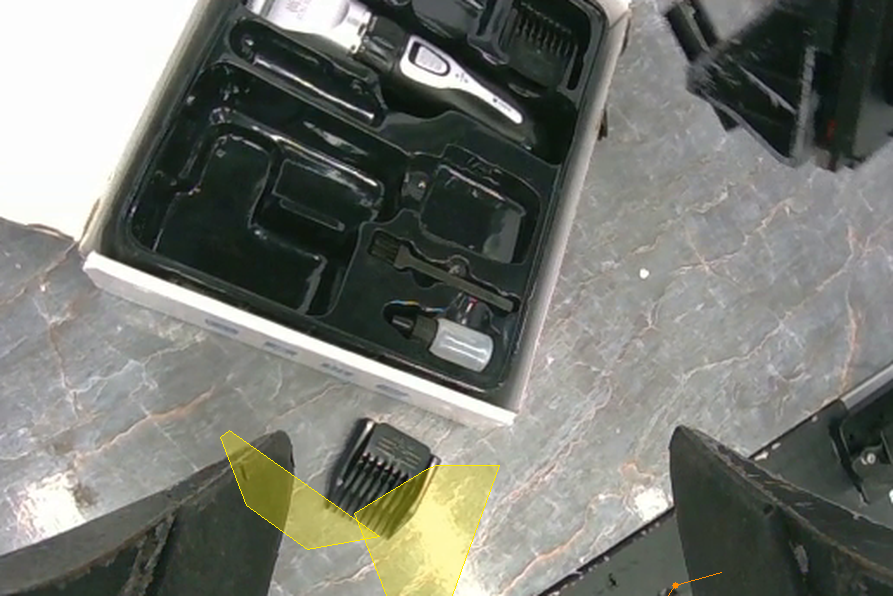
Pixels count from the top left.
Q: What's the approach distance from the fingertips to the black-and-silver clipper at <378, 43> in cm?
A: 26.7 cm
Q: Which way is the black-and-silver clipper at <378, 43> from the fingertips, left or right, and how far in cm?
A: left: 5.5 cm
